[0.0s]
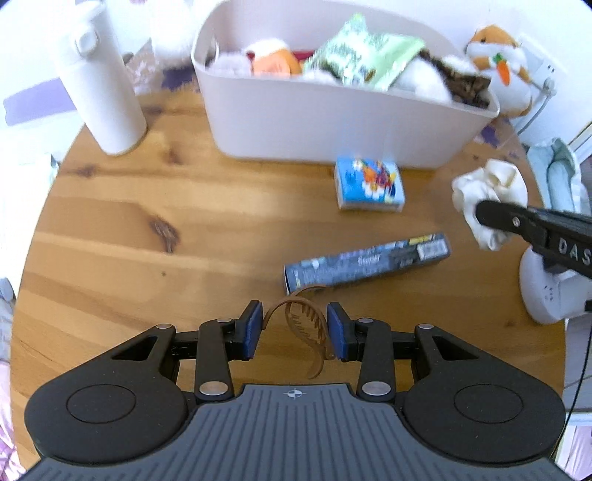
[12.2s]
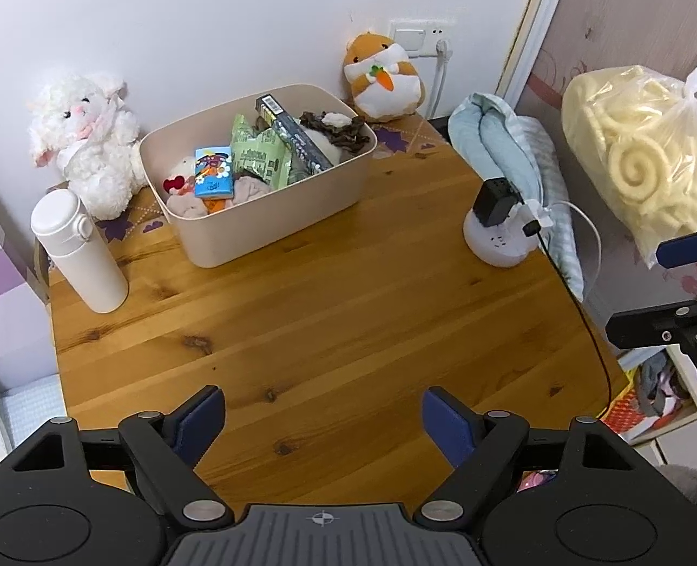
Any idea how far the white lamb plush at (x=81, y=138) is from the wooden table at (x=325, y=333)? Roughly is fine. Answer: About 475 millimetres.
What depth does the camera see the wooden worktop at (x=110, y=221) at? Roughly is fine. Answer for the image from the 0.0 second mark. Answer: About 232 millimetres.
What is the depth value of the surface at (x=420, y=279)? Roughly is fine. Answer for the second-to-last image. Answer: It's 255 millimetres away.
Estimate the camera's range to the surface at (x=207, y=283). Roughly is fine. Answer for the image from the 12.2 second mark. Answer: 550 millimetres from the camera.
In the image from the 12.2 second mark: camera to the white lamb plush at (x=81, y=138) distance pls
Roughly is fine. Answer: It's about 486 millimetres away.
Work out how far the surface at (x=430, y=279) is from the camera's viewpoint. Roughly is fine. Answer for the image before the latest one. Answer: It's roughly 258 millimetres from the lens.
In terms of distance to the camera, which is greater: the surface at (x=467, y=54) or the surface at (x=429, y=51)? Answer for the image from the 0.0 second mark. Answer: the surface at (x=467, y=54)
